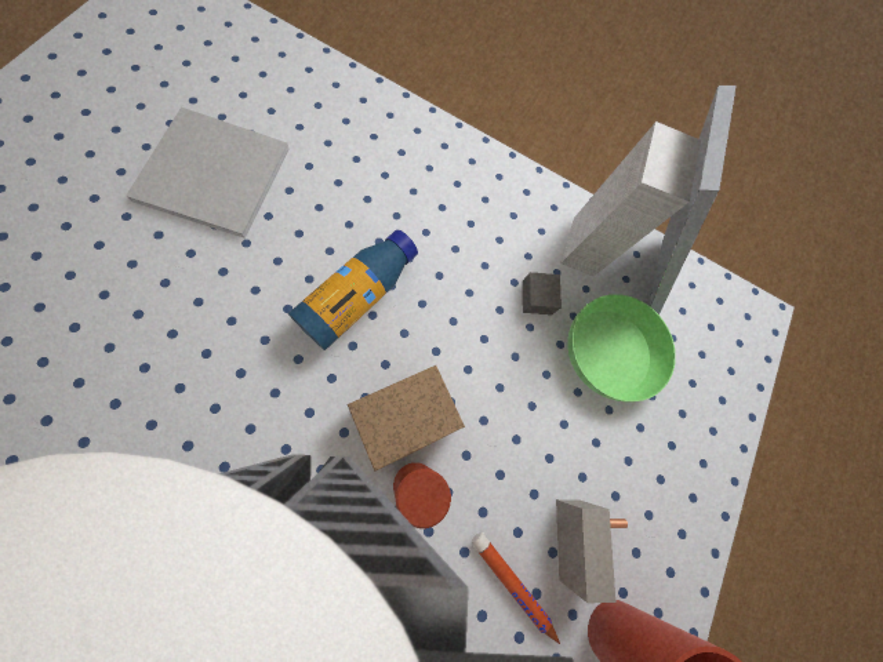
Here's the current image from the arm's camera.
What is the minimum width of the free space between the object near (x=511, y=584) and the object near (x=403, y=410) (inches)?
roughly 3.3 inches

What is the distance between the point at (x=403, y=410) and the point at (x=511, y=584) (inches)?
roughly 6.4 inches

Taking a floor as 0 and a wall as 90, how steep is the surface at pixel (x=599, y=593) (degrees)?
roughly 0 degrees

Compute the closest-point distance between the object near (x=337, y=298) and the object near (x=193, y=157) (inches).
roughly 3.6 inches

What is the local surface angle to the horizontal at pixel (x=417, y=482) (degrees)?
roughly 1 degree

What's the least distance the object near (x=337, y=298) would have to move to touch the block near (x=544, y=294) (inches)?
roughly 4.2 inches

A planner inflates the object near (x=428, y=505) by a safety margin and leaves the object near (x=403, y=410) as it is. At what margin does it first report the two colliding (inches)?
roughly 0.4 inches

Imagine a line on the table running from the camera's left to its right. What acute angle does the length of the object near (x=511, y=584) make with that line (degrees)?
roughly 50 degrees

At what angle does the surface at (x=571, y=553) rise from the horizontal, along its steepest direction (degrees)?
roughly 90 degrees

